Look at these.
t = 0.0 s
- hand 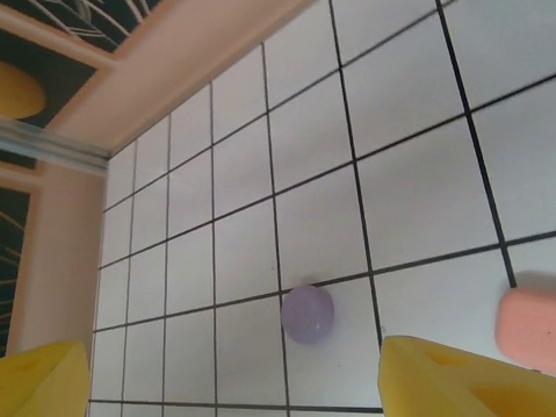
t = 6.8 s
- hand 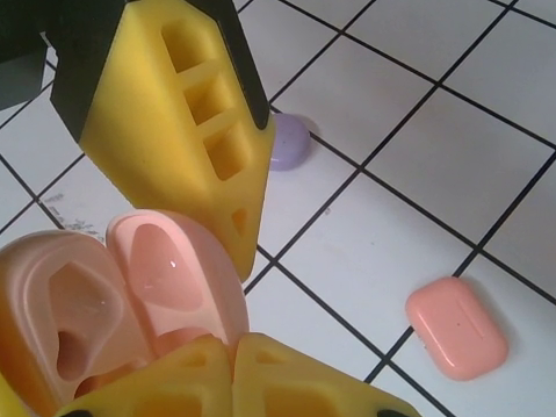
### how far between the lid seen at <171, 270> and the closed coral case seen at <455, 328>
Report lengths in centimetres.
25.5 cm

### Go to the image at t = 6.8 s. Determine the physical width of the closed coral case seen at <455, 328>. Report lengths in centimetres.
4.4 cm

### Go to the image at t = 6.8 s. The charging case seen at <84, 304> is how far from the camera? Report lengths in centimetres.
8.6 cm

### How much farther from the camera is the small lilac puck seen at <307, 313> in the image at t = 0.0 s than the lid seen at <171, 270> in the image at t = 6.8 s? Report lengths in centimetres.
29.9 cm

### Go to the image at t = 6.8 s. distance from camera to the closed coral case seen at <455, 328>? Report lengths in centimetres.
27.8 cm

